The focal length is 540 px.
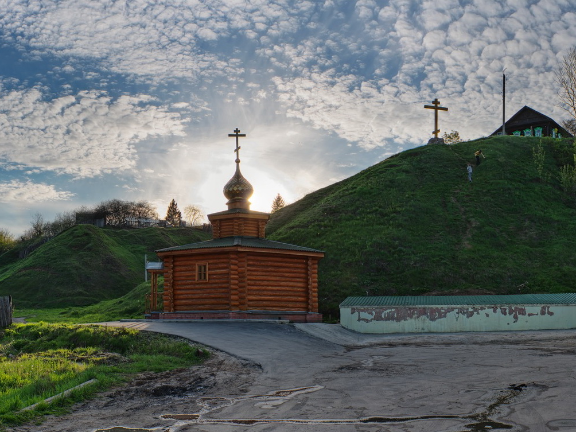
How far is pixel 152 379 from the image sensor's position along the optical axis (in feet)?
38.9

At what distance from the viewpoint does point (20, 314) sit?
41.8 metres

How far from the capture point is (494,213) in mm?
43753

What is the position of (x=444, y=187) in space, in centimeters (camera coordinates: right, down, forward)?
(1435, -262, 4937)

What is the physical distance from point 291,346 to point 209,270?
916cm

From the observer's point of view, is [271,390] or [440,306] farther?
[440,306]

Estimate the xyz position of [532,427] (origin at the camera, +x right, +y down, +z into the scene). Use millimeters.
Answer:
(3122, 2694, 6875)

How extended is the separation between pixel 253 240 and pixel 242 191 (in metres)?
3.16

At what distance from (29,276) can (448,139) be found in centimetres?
5341

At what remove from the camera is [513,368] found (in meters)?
11.6

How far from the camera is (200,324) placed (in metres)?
22.3

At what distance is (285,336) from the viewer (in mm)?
19111

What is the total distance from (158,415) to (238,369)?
4650 millimetres

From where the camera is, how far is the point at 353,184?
5284 centimetres

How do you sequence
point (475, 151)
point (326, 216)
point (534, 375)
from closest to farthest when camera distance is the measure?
point (534, 375), point (326, 216), point (475, 151)

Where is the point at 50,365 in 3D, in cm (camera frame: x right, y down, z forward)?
(-535, 337, 1229)

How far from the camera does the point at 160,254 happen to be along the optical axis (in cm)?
2656

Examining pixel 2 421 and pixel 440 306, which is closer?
pixel 2 421

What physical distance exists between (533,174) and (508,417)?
159 feet

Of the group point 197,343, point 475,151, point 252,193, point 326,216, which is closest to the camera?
point 197,343

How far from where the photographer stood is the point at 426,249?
37551 mm

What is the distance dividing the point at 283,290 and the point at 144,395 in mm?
15807
